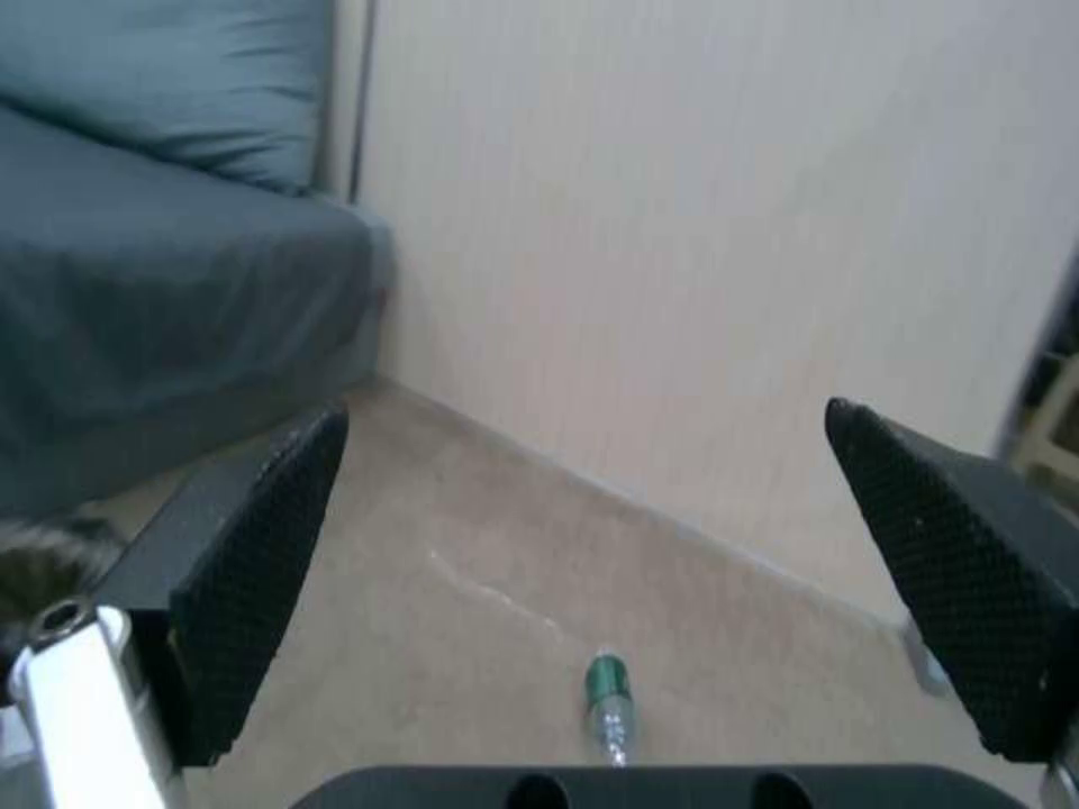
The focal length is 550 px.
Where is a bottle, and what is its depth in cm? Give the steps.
Pixel: (613, 726)
Opposite edges: (587, 710), (633, 707)
Size in the image = √((633 − 587)² + (710 − 707)²) = 46 px
Real size ≈ 5.3 cm
Distance = focal length × real size ÷ size in the image = 550 × 5.3 ÷ 46 = 63.4 cm
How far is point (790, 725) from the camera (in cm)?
76.6
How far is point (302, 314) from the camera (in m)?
0.966
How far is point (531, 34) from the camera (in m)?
1.042
